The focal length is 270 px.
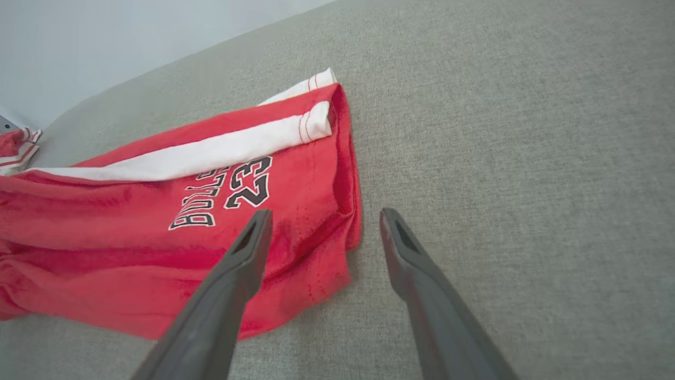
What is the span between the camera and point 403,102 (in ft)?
0.531

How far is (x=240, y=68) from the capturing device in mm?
261

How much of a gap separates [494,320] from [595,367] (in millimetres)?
30

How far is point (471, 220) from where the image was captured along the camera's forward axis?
0.383 ft

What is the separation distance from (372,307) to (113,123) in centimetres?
34.5

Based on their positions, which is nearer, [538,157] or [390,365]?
[390,365]

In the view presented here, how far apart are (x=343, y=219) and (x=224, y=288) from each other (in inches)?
2.44

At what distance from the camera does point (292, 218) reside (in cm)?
11.8

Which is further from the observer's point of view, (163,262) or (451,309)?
(163,262)

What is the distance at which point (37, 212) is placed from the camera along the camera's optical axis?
0.181 m

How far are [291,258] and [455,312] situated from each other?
7.2 cm

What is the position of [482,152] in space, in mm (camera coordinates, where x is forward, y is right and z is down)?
(130, 69, -18)

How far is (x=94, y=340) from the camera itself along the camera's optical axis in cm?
15.2

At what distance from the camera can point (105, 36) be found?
544mm

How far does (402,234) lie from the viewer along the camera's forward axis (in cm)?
9.0

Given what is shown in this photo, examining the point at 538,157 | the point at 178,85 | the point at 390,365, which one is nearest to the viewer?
the point at 390,365

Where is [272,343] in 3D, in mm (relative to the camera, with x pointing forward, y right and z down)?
(117, -28, 66)
